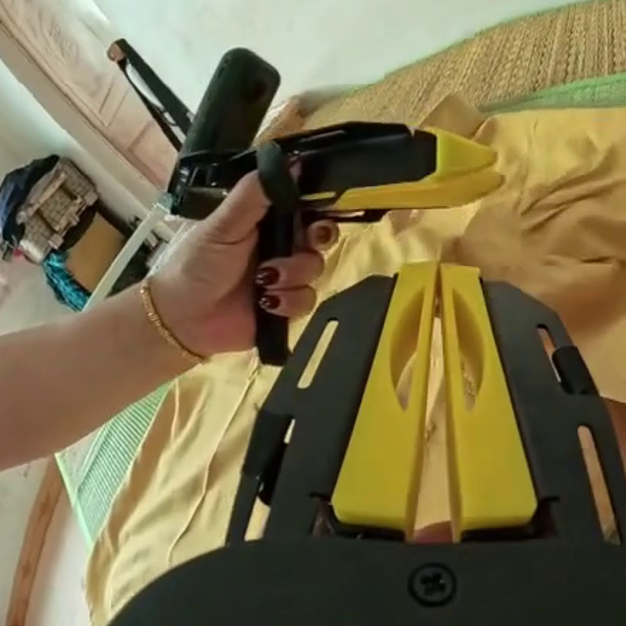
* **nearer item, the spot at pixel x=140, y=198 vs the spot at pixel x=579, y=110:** the spot at pixel x=579, y=110
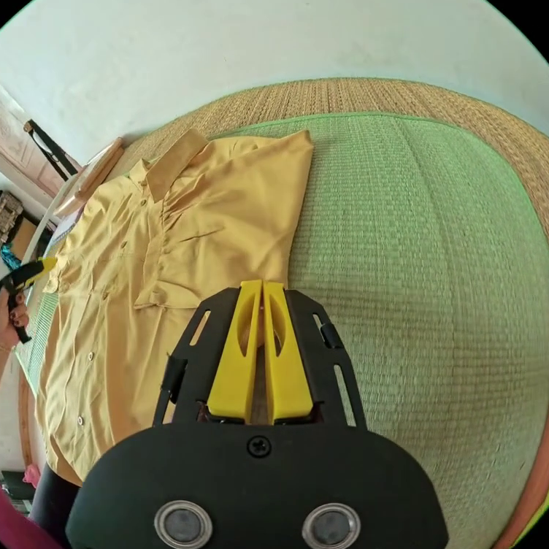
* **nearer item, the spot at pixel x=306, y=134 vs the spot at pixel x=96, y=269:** the spot at pixel x=306, y=134
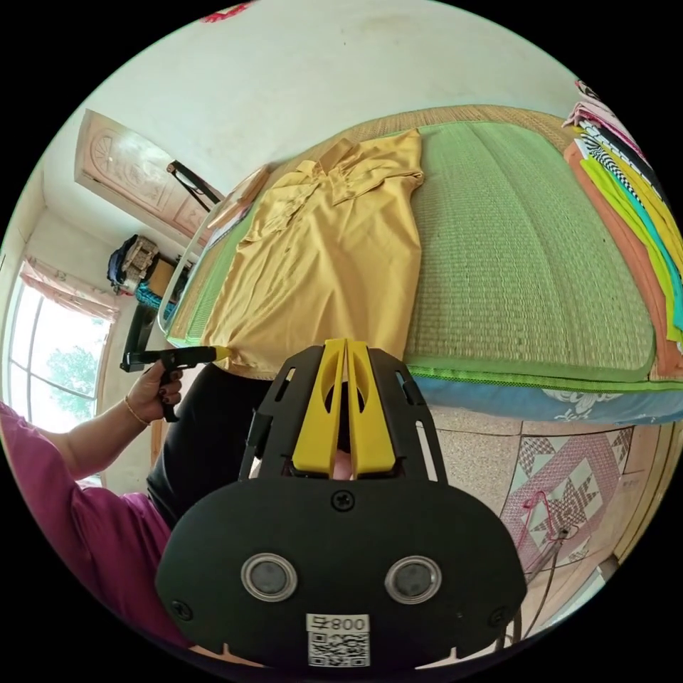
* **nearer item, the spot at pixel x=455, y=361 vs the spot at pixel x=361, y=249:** the spot at pixel x=455, y=361
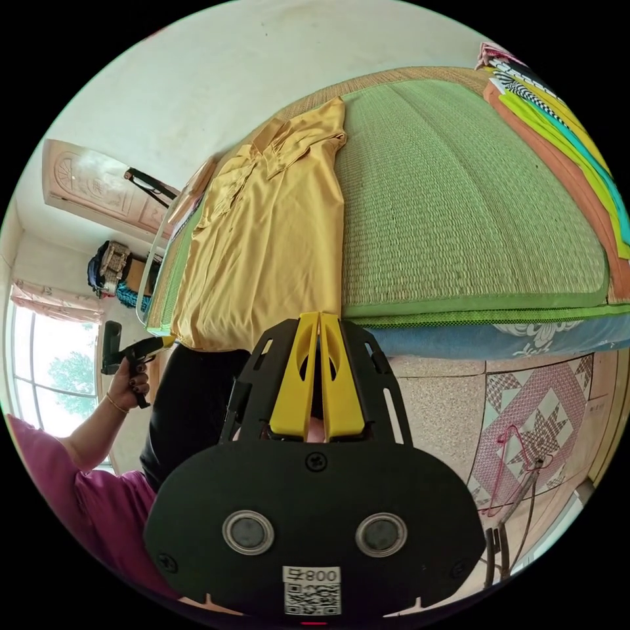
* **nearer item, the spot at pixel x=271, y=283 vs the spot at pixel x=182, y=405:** the spot at pixel x=271, y=283
